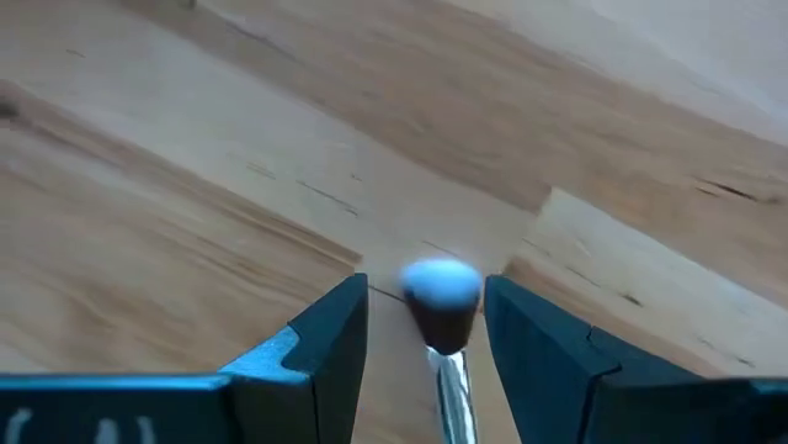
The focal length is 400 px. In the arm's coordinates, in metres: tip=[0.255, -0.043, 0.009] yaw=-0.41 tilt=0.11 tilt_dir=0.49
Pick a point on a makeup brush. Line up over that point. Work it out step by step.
Makeup brush: pixel (441, 281)
Going straight down, the gripper lands at: (429, 283)
Error right in the image: about 0.003 m
Error up in the image: about 0.000 m
Image right, in the arm's axes = (cos(yaw), sin(yaw)) = (cos(-0.41), sin(-0.41)) = (0.917, -0.399)
Image up, in the arm's axes = (-sin(yaw), cos(yaw)) = (0.399, 0.917)
Move = error right * image right + error up * image up = 0.003 * (0.917, -0.399) + 0.000 * (0.399, 0.917) = (0.003, -0.001) m
Target = tip + move = (0.255, -0.043) + (0.003, -0.001) = (0.258, -0.044) m
Distance to move = sqrt(0.003^2 + (-0.001)^2) = 0.003 m
Lined up already (within 0.02 m)? 0.003 < 0.02, so yes
